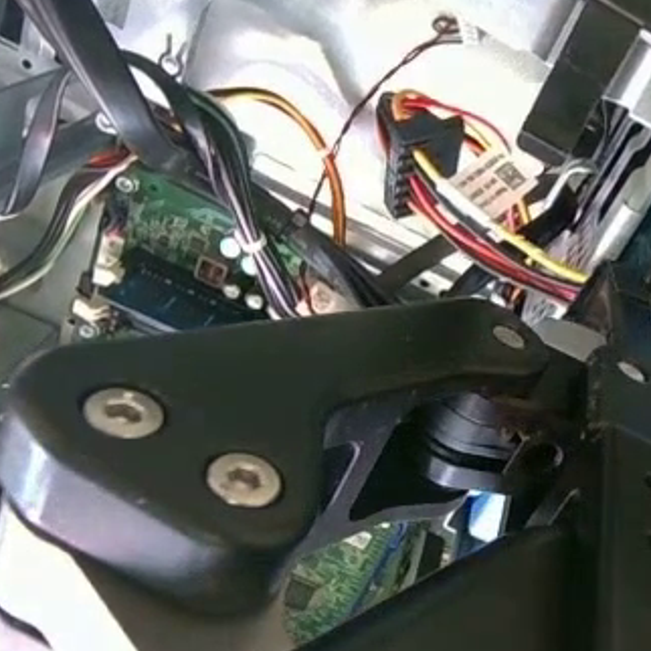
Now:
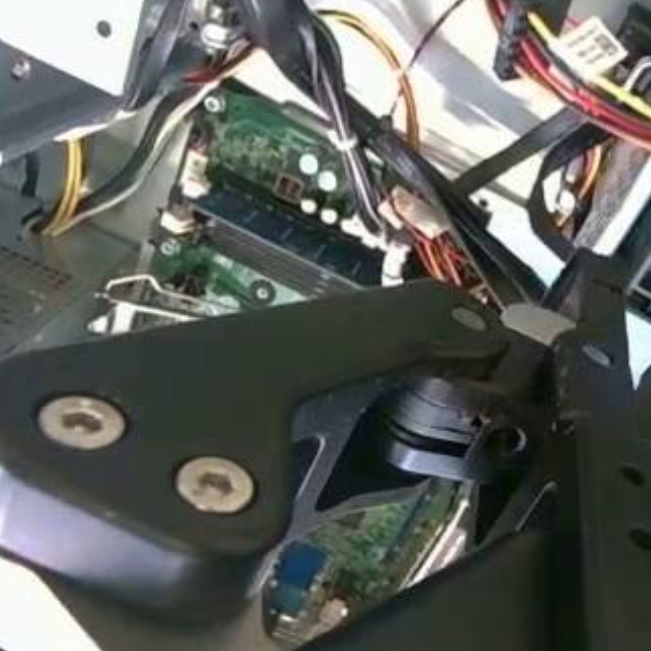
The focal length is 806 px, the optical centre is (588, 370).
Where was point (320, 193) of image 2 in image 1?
[244, 277]
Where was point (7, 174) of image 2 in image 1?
out of view
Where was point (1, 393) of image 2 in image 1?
on the gripper
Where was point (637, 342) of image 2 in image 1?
hidden
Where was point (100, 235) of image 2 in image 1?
[17, 315]
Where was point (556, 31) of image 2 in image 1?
[449, 166]
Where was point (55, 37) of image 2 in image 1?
out of view
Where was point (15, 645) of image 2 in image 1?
on the gripper
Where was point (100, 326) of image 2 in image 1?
hidden
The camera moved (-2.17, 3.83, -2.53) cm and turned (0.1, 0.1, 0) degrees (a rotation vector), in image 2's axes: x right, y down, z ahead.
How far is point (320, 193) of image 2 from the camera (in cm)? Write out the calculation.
In image 1: (244, 277)
Lens distortion: small
Without the rotation = (244, 277) rotated by (-0.1, -0.1, 0) degrees = (242, 278)
Shift in y = 278 - 193 = 85 px
Pixels from centre = 278 - 370 = -92 px
Depth = (focal length · move down - pixels from centre · move ahead) / shift = (806 · 3.83 - (-92) · (-2.53)) / 85 = (3086.98 - 232.76) / 85 = 2854.22 / 85 = 33.6 cm
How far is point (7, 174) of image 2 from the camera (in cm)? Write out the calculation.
In image 1: out of view, so can't triangulate
Estimated depth ≈ 35.0 cm
